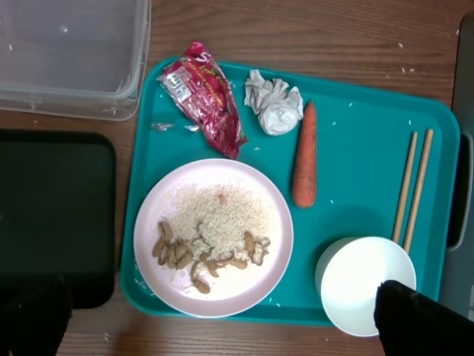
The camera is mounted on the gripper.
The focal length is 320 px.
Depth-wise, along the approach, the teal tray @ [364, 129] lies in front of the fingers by 33.2 centimetres.
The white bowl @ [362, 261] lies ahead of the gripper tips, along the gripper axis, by 24.1 centimetres.
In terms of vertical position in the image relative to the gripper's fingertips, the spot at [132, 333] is further down.
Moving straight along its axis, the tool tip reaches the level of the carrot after 27.7 centimetres.
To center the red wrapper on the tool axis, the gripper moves 3.4 centimetres left and 1.2 centimetres up.
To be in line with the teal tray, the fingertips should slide 18.3 centimetres right.
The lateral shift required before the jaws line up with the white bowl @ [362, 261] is 17.3 centimetres right.
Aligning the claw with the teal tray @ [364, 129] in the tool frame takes 18.3 centimetres right and 5.3 centimetres down.
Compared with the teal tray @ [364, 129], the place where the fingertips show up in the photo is lower.
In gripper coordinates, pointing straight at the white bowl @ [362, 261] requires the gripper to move down.
